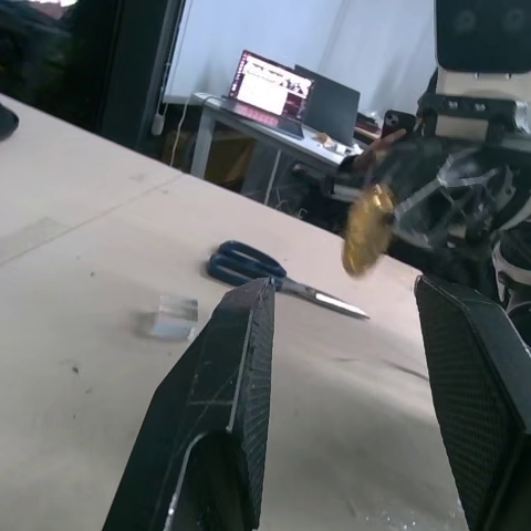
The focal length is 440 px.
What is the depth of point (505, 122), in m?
0.157
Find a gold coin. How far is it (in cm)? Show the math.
Pixel: (367, 235)
Edge pixels: (346, 227), (390, 233)
Span in the image = sqrt((390 - 346)^2 + (233 - 227)^2) = 44 px
True span: about 1.1 cm
Distance from the camera = focal length * true span / span in the image = 440 * 1.1 / 44 = 11.0 cm
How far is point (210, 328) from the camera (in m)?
0.075
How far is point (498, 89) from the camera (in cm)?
17.2
